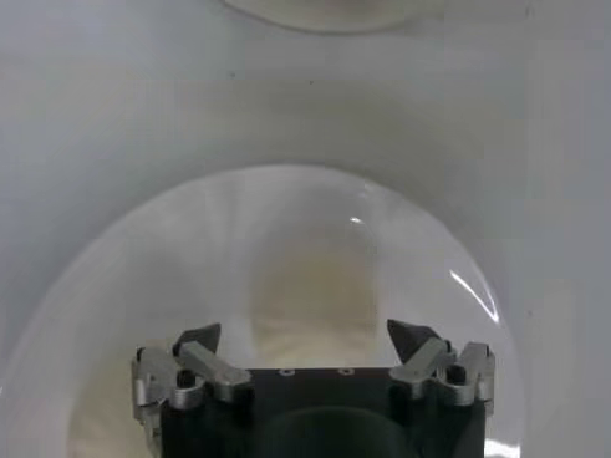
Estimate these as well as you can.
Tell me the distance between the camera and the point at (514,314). Roughly 30.4 cm
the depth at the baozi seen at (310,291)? Roughly 25.6 cm
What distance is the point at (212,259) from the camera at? Roughly 23.6 cm
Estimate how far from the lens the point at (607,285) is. Roughly 32.7 cm
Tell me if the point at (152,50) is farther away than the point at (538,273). Nope
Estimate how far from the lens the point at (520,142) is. Roughly 31.0 cm
